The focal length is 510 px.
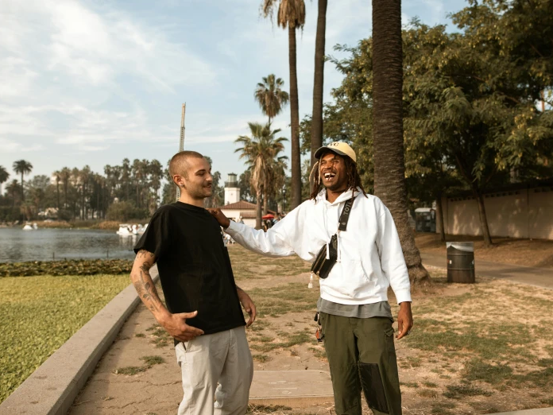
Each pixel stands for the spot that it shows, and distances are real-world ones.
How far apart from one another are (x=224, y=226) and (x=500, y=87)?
1713 cm

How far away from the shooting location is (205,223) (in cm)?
287

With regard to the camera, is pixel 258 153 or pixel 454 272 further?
pixel 258 153

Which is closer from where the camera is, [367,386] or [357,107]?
[367,386]

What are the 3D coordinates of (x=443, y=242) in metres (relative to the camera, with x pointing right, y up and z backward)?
(8.89, -1.84, -27.38)

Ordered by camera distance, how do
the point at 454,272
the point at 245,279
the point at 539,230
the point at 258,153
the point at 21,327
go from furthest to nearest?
the point at 258,153 > the point at 539,230 > the point at 245,279 > the point at 454,272 > the point at 21,327

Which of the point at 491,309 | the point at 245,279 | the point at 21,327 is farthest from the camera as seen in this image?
the point at 245,279

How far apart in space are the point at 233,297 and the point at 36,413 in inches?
74.6

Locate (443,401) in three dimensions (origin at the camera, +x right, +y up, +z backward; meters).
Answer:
(1.44, -1.67, -4.44)

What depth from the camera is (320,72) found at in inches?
771

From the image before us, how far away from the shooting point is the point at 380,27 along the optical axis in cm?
991

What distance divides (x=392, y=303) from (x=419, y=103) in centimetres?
1013

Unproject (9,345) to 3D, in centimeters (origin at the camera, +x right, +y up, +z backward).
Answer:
(-322, -167, -622)

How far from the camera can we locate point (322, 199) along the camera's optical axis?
3294 millimetres

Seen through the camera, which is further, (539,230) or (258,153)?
(258,153)

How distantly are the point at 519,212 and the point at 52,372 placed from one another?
23469 millimetres

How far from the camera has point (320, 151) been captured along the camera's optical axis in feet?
10.7

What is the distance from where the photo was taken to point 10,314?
828 centimetres

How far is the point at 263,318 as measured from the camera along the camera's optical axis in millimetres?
8210

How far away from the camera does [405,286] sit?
3.01m

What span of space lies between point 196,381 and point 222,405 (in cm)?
28

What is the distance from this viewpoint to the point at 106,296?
10.2m

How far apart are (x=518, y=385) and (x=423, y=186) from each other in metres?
21.2
